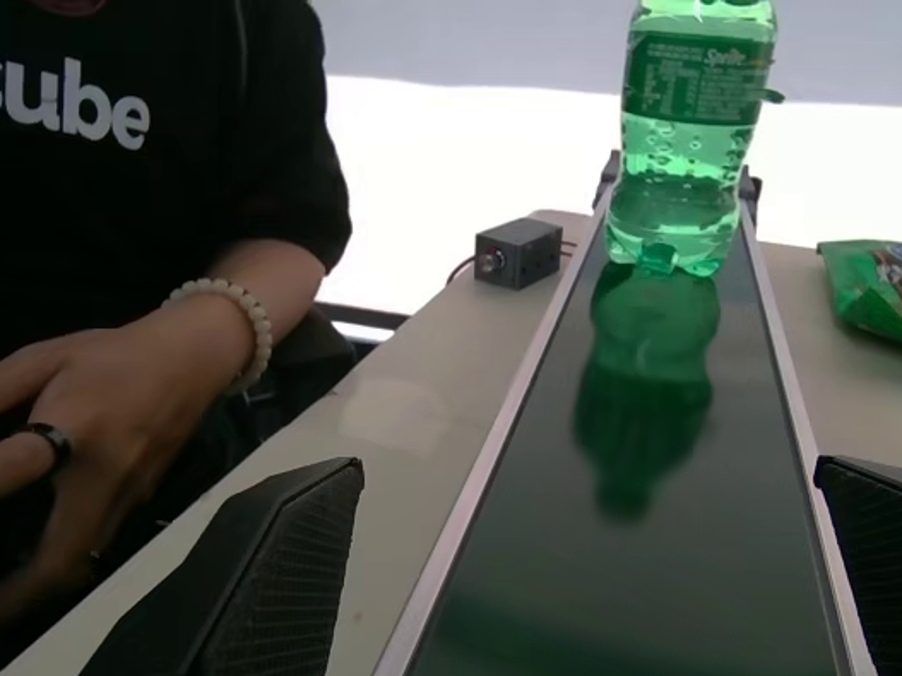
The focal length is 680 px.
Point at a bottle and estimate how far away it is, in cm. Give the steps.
Pixel: (692, 137)
Edge pixels: (621, 128), (749, 142)
Size in pixels = √((749 − 621)² + (142 − 128)²) = 129 px
True size ≈ 5.5 cm
Depth = focal length × true size / size in pixels = 680 × 5.5 / 129 = 29.0 cm
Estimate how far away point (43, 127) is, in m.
0.384
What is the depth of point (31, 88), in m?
0.375
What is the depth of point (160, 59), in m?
0.408
